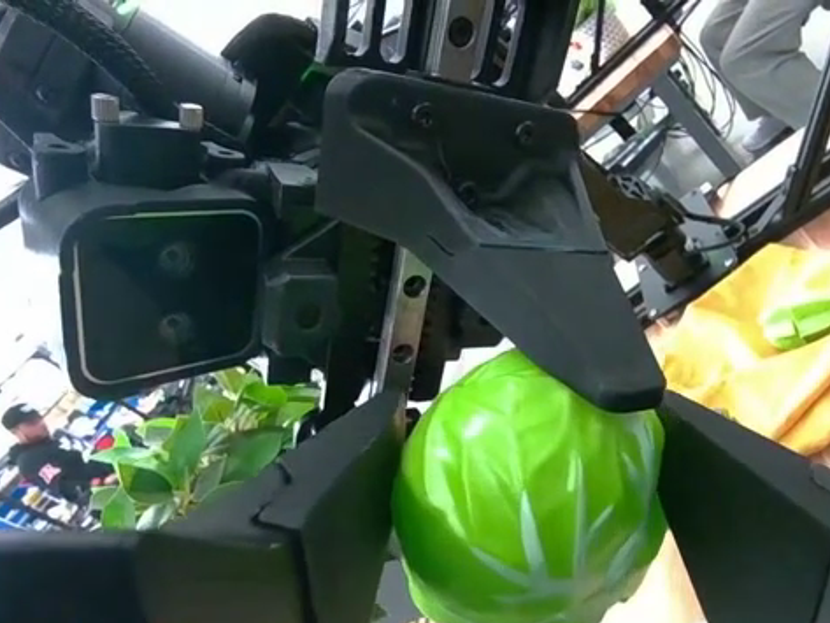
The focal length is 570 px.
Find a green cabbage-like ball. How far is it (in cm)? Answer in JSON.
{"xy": [527, 483], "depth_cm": 8.1}
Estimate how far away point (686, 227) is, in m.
0.734
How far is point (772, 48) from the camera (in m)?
1.871
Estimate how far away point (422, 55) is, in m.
0.133
